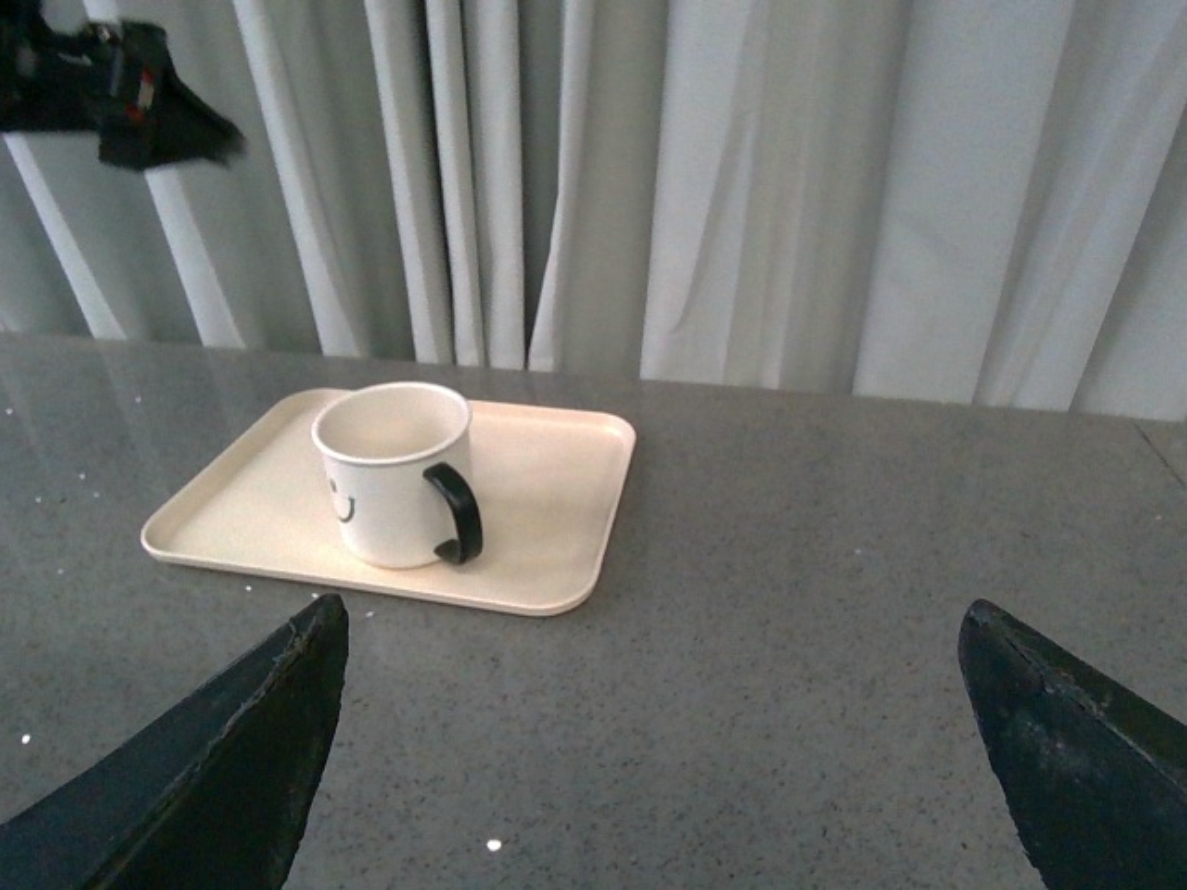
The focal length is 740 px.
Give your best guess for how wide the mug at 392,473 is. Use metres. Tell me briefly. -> The width of the mug at 392,473 is 0.083m.
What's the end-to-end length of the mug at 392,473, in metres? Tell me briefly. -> The maximum extent of the mug at 392,473 is roughly 0.122m.
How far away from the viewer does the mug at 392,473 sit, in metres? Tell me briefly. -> In camera coordinates, the mug at 392,473 has a depth of 0.421m.
